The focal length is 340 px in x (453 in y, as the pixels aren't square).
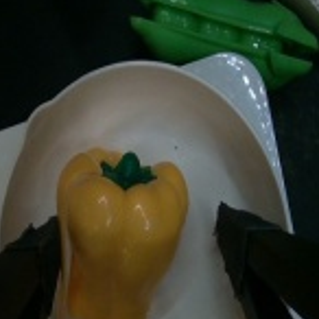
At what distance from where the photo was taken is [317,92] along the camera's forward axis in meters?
0.20

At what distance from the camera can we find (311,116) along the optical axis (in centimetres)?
19.4

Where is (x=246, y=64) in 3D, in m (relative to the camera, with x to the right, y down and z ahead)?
(0.040, -0.033, 0.168)

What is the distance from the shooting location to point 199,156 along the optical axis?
150mm

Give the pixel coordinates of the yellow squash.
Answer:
(119, 236)

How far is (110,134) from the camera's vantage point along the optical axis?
0.15 metres

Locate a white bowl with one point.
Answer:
(226, 116)

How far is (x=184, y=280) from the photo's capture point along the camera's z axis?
15.2 cm

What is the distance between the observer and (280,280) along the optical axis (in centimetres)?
10.1

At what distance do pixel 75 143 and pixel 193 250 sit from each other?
0.06 metres

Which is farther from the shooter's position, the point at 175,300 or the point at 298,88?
the point at 298,88

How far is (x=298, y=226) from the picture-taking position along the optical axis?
0.617 feet

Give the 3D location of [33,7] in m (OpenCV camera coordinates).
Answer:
(-0.075, -0.068, 0.201)

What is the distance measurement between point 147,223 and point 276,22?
107mm

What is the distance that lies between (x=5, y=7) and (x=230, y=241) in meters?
0.17

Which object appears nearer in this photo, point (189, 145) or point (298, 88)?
point (189, 145)

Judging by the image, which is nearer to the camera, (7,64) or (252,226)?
(252,226)

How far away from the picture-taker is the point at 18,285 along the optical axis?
0.302ft

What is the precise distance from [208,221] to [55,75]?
0.357 ft
